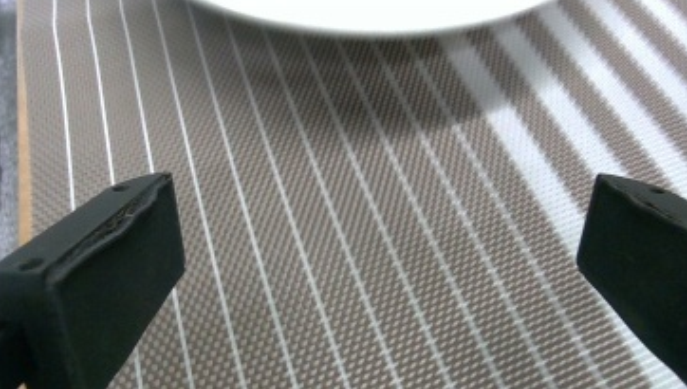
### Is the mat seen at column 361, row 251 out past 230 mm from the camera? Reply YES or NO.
NO.

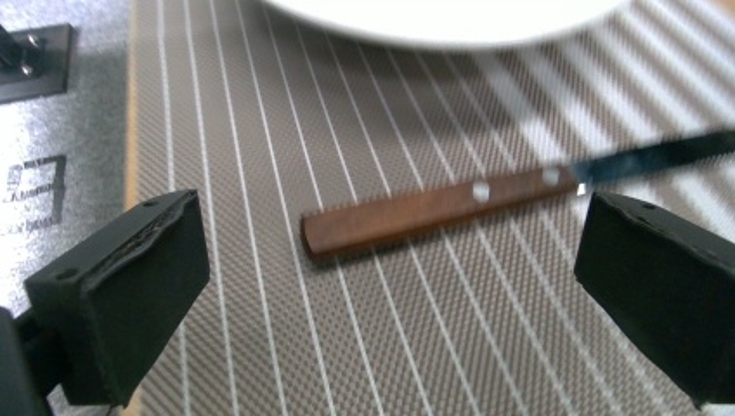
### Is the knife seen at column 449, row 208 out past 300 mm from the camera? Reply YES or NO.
NO.

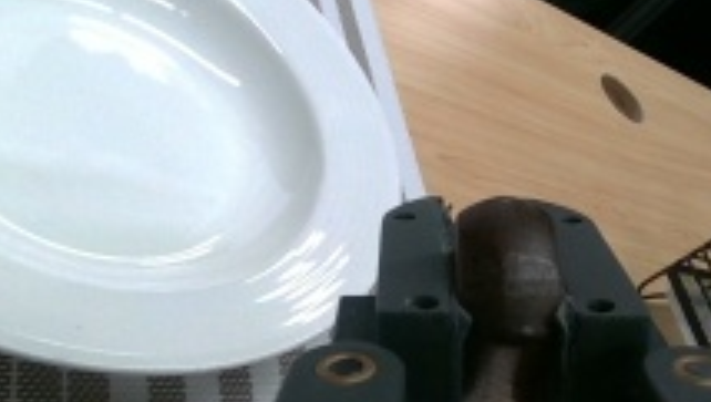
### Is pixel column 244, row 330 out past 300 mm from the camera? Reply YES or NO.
NO.

